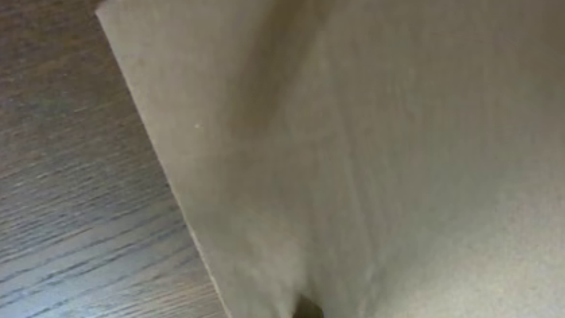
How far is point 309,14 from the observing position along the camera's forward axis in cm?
15.3

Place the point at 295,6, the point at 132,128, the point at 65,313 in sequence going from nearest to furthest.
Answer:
the point at 295,6, the point at 132,128, the point at 65,313

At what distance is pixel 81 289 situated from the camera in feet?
0.64

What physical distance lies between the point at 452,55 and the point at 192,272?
0.469ft

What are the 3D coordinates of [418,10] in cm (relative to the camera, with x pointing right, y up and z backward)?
(4.9, 5.3, -15.7)

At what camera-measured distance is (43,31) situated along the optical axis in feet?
0.53

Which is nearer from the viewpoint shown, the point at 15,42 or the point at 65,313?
the point at 15,42

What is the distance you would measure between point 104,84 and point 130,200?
4.7cm

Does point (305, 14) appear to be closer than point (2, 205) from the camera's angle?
Yes

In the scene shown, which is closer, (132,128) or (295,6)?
(295,6)

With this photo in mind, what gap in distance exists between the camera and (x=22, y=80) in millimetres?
166

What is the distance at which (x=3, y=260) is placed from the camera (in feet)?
0.61

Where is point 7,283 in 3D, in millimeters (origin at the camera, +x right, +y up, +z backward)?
(-115, -53, -191)

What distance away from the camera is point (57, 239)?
7.35 inches

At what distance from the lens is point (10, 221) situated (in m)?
0.18

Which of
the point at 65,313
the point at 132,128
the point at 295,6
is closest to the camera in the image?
the point at 295,6

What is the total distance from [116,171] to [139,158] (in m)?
0.01

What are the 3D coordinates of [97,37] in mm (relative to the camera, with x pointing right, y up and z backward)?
(-65, 43, -164)

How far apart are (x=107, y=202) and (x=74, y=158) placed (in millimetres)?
21

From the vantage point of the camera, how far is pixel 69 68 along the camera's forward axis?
0.17 metres

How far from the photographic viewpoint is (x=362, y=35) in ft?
0.52

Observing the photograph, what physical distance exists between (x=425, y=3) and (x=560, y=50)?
59 millimetres

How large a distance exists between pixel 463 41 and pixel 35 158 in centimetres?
16.8
